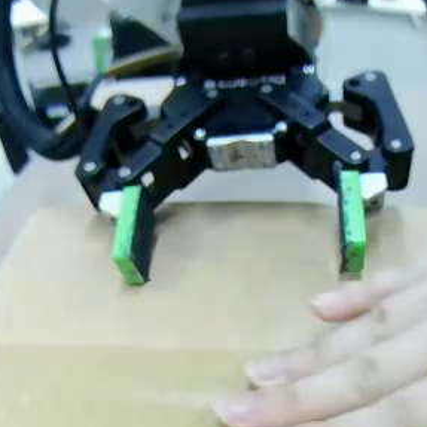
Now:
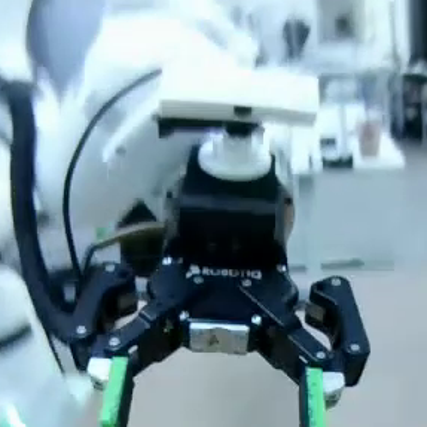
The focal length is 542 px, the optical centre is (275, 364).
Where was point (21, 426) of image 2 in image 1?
out of view
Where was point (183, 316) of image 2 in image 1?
moved
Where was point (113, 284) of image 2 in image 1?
moved
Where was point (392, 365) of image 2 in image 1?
hidden
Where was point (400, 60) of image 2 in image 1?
out of view
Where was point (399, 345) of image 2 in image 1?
hidden
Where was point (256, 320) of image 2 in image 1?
moved
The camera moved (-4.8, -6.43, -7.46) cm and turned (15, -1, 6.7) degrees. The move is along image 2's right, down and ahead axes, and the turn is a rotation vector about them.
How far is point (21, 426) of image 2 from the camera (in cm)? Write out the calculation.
Match in image 1: out of view, so can't triangulate
Depth by eye ~ 66.6 cm
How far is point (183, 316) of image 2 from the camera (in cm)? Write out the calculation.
Match in image 1: it moved, so can't triangulate
Depth by eye ~ 26.9 cm
